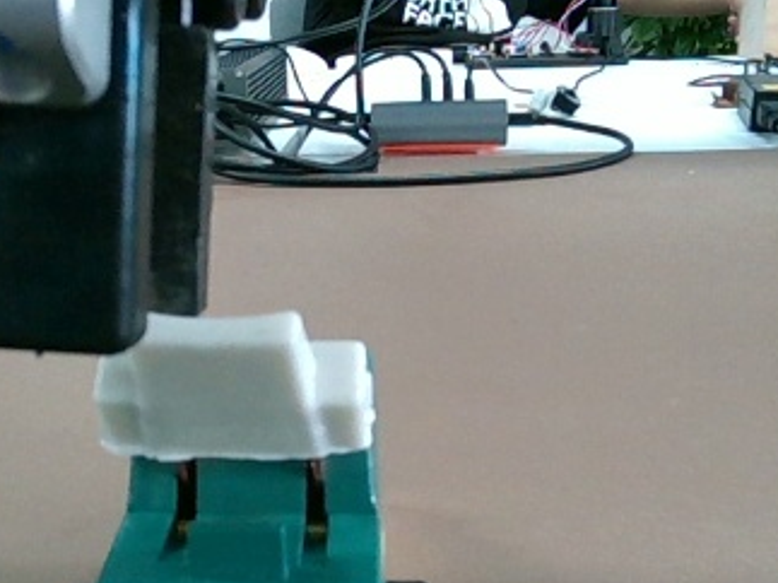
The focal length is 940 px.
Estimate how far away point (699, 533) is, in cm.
20.4
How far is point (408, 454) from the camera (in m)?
0.24
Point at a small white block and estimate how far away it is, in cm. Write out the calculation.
Position in the image: (208, 386)
Opposite edges: (95, 386), (372, 386)
Size in pixels = 372 - 95 = 277 px
Actual size ≈ 4.5 cm
Distance from the camera = focal length * actual size / size in pixels = 940 * 4.5 / 277 = 15.3 cm
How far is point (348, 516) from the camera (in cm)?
15.6
